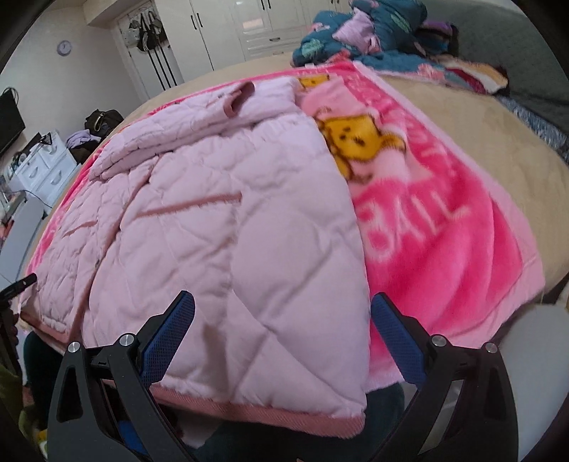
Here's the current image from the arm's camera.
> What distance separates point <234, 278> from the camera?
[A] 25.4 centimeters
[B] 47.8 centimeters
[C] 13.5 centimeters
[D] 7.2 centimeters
C
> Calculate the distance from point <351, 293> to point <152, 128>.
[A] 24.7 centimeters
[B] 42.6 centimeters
B
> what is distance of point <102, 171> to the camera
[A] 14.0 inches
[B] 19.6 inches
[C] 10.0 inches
A
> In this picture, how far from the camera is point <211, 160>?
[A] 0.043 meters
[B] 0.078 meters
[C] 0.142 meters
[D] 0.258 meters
D
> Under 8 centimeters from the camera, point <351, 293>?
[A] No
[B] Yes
A
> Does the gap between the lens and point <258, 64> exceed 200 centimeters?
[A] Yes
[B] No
B
